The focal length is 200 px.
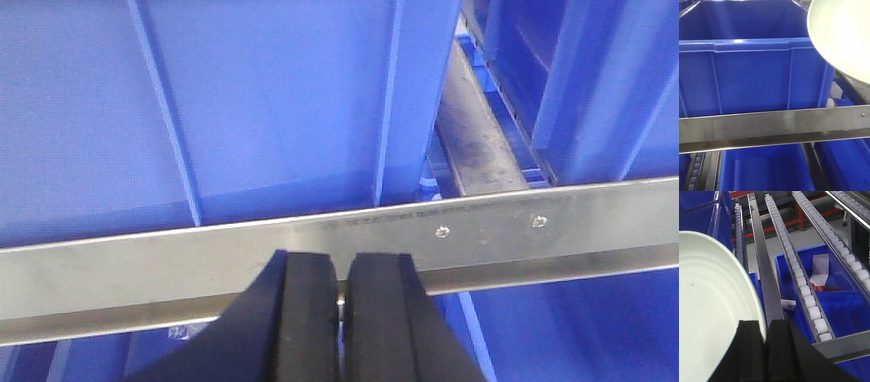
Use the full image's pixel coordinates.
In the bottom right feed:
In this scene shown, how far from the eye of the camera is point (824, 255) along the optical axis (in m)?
1.274

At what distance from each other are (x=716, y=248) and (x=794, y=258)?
46.7 centimetres

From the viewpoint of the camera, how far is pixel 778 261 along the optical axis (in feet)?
4.353

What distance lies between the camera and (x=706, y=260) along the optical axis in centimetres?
18.7

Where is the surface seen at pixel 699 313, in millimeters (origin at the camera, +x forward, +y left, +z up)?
(197, 76, -27)

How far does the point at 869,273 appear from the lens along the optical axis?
0.501 m

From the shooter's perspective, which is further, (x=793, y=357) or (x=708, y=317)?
(x=708, y=317)

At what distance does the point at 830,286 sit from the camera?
1.233 metres

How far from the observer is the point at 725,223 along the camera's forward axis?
694 mm

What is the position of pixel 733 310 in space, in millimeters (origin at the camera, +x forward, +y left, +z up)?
(177, 37, -21)

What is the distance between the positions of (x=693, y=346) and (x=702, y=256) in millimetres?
90

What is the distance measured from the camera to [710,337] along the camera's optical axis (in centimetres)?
19.0

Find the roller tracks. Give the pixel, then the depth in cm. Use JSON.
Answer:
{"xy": [805, 290], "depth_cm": 50.5}

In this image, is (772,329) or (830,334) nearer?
(772,329)

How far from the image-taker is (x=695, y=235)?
0.571 feet

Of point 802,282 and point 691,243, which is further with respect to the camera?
point 802,282

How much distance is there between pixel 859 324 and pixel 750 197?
840mm

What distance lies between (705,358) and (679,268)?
3.67 inches
